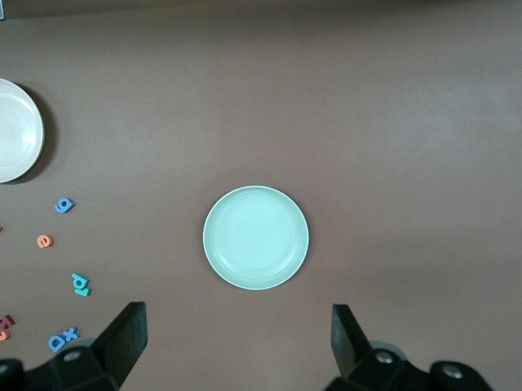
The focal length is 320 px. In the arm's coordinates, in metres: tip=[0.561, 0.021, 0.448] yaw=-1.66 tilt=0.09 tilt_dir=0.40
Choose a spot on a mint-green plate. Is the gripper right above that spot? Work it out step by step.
Mint-green plate: pixel (256, 228)
Spot straight below the gripper: (264, 218)
Offset right in the image ≈ -0.016 m
Offset up in the image ≈ -0.019 m
Image right, in the arm's axes = (cos(yaw), sin(yaw)) = (cos(-1.66), sin(-1.66)) = (-0.089, -0.996)
Image up, in the arm's axes = (-sin(yaw), cos(yaw)) = (0.996, -0.089)
Move = offset right · image right + offset up · image up = -0.016 · (-0.089, -0.996) + (-0.019) · (0.996, -0.089) = (-0.018, 0.018) m
Goal = tip + move = (0.561, 0.021) + (-0.018, 0.018) = (0.543, 0.039) m
Distance to move = √((-0.018)² + 0.018²) = 0.025 m
Lined up (within 0.02 m)? 0.025 ≥ 0.02, so no
